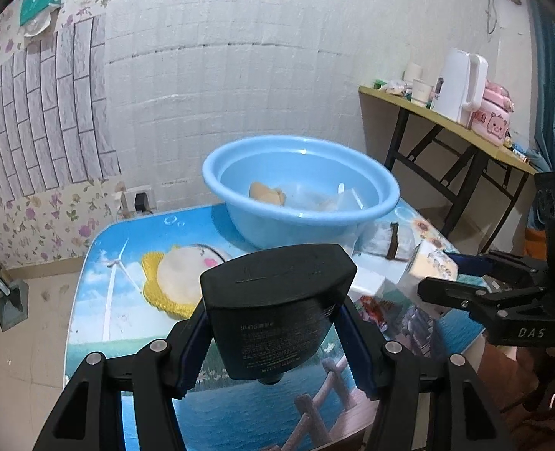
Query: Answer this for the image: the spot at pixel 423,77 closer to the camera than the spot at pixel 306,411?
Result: no
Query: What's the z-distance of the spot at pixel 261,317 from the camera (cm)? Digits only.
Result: 7.7
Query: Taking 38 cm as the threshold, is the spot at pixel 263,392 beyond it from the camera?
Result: no
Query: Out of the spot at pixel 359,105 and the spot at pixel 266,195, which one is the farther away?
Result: spot at pixel 359,105
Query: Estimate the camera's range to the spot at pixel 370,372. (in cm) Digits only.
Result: 6.4
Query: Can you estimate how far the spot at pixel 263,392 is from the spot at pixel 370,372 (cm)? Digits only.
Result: 14.0
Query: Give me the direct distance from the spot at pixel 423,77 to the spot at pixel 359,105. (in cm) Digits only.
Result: 40.8
